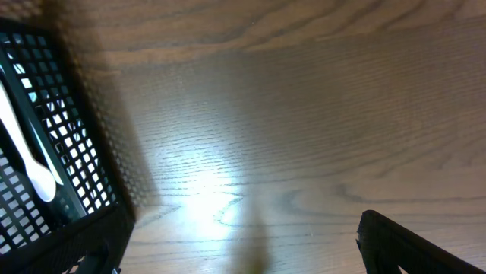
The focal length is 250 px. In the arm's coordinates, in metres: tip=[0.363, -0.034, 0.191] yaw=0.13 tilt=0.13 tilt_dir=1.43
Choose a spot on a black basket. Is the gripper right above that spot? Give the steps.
Black basket: pixel (39, 223)
Going straight down, the gripper lands at: (235, 113)
Offset right in the picture ≈ -0.246 m
Offset up in the picture ≈ -0.136 m
Picture right, in the arm's axes = (cos(yaw), sin(yaw)) = (cos(0.13), sin(0.13)) = (0.992, 0.130)
Picture up, in the arm's axes = (-sin(yaw), cos(yaw)) = (-0.130, 0.992)
Move = offset right * picture right + offset up * picture up = -0.246 * (0.992, 0.130) + (-0.136) * (-0.130, 0.992) = (-0.226, -0.167) m
Goal = tip + move = (0.363, -0.034) + (-0.226, -0.167) = (0.137, -0.201) m
Distance to move = sqrt((-0.226)^2 + (-0.167)^2) = 0.281 m
Lined up (within 0.02 m)? 0.281 >= 0.02, so no
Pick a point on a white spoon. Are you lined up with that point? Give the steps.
White spoon: pixel (39, 174)
Going straight down, the gripper lands at: (235, 113)
Offset right in the picture ≈ -0.241 m
Offset up in the picture ≈ -0.074 m
Picture right, in the arm's axes = (cos(yaw), sin(yaw)) = (cos(0.13), sin(0.13)) = (0.992, 0.130)
Picture up, in the arm's axes = (-sin(yaw), cos(yaw)) = (-0.130, 0.992)
Move = offset right * picture right + offset up * picture up = -0.241 * (0.992, 0.130) + (-0.074) * (-0.130, 0.992) = (-0.229, -0.105) m
Goal = tip + move = (0.363, -0.034) + (-0.229, -0.105) = (0.134, -0.139) m
Distance to move = sqrt((-0.229)^2 + (-0.105)^2) = 0.252 m
Lined up (within 0.02 m)? 0.252 >= 0.02, so no
